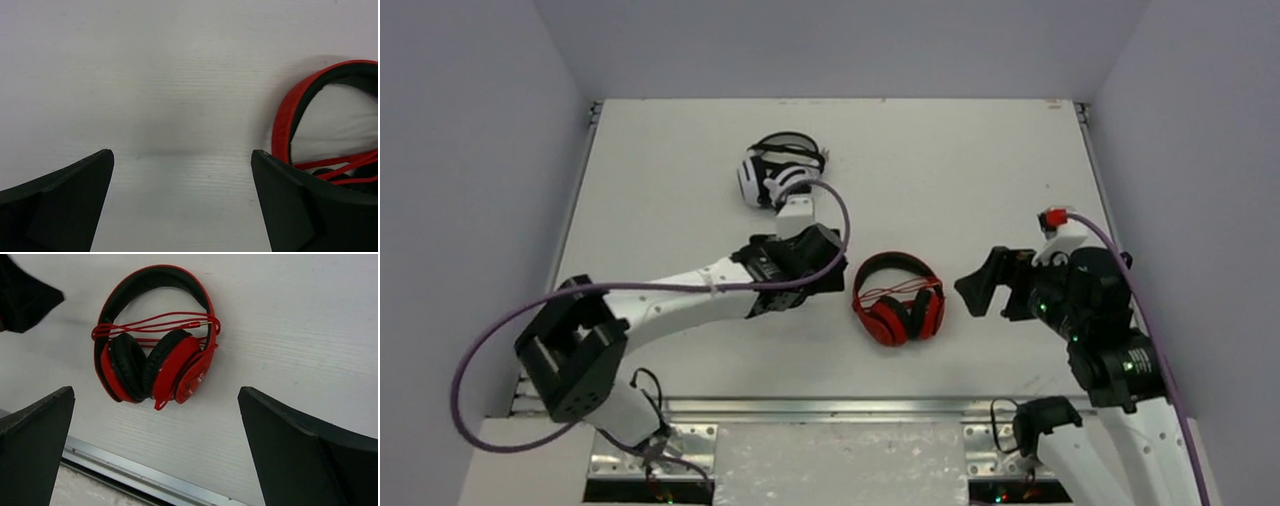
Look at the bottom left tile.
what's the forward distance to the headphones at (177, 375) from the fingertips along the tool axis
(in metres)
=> About 0.092 metres
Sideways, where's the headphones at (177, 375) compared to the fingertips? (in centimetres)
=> 2.2 centimetres right
